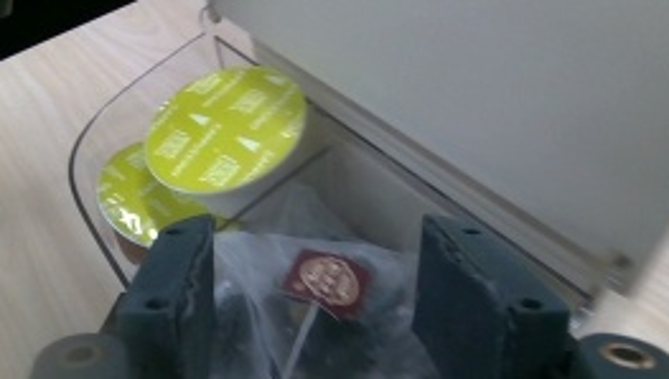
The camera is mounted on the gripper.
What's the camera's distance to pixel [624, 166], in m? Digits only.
0.103
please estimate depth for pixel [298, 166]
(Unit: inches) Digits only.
6.8
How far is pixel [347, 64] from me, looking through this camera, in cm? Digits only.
15.3
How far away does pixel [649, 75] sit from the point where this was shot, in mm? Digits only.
95
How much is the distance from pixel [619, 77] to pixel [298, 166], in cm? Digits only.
9.4
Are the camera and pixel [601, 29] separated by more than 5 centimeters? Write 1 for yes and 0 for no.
1
